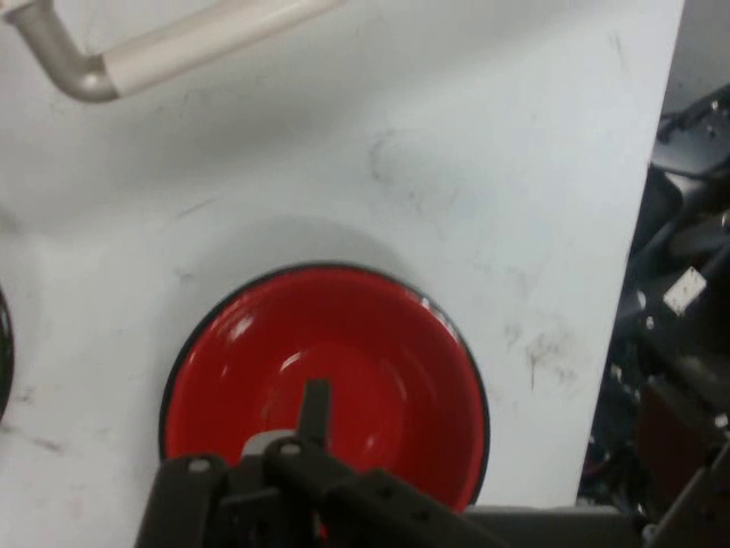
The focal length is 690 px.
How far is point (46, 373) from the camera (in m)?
0.389
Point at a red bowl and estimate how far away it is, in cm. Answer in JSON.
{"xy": [408, 416], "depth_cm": 38.0}
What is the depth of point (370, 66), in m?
0.417
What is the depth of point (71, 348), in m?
0.391
